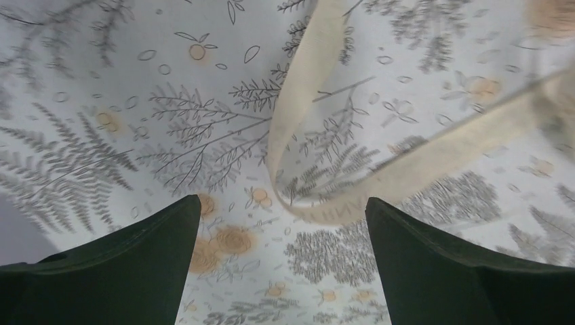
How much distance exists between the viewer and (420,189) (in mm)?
188

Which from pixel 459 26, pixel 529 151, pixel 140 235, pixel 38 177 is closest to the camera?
pixel 140 235

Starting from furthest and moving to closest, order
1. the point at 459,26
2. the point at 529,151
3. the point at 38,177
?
the point at 38,177 > the point at 529,151 > the point at 459,26

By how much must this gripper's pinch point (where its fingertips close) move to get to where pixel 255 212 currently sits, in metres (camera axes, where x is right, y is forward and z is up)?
(-0.022, 0.060, -0.015)

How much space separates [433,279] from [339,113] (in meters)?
0.105

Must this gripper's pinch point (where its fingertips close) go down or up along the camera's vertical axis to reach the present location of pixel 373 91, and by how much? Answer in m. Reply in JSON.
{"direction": "up", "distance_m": 0.059}

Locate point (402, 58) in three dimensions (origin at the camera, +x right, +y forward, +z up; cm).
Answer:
(5.8, 14.8, 5.5)

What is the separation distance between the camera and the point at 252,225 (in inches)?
8.51

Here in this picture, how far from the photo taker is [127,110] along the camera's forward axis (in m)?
0.176

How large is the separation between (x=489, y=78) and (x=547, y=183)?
84 millimetres

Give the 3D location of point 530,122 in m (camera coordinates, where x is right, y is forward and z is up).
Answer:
(0.133, 0.159, 0.024)

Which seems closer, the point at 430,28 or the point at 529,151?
the point at 430,28

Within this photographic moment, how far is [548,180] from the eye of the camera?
17.6cm

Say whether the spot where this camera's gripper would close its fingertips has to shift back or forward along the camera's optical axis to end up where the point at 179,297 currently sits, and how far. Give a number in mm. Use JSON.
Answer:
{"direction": "back", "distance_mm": 28}

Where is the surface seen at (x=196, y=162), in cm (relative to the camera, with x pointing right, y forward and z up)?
(-6.1, 19.2, 0.2)

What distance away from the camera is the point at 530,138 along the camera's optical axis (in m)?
0.164

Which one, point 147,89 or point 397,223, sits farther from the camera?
point 147,89

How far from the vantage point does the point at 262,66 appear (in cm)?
15.6

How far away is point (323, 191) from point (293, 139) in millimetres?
43

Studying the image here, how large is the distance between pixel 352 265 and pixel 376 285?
0.032 m

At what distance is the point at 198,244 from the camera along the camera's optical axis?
0.761ft

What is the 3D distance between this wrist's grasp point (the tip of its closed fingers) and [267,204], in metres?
0.058

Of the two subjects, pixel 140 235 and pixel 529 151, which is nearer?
pixel 140 235

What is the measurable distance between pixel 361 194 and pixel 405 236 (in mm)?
92

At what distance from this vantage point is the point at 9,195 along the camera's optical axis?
0.222 metres

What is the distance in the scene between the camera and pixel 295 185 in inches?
7.65
